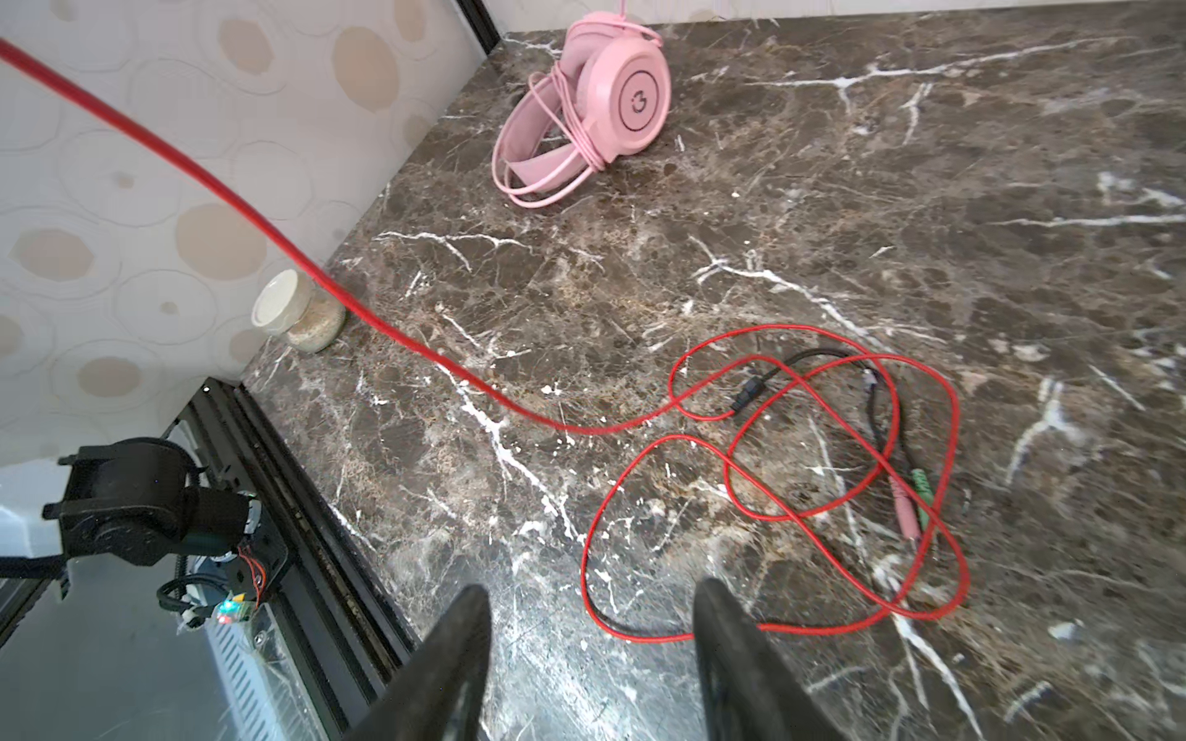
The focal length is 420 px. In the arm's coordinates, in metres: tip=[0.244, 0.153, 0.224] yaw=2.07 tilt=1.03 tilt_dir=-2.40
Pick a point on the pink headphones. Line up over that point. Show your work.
Pink headphones: pixel (615, 104)
Spot straight below the gripper: (713, 611)
Offset right in the image ~ -0.024 m
Offset up in the image ~ 0.421 m
Image right, in the arm's axes = (cos(yaw), sin(yaw)) = (cos(2.07), sin(2.07)) = (-0.479, 0.878)
Image up, in the arm's axes = (-sin(yaw), cos(yaw)) = (-0.878, -0.479)
Move = offset right * image right + offset up * image up = -0.024 * (-0.479, 0.878) + 0.421 * (-0.878, -0.479) = (-0.358, -0.223) m
New position = tip + move = (0.244, 0.153) + (-0.358, -0.223) = (-0.114, -0.070) m
Length of the move = sqrt((-0.358)**2 + (-0.223)**2) = 0.422 m
Lined up before moving (within 0.02 m)? 0.422 >= 0.02, so no
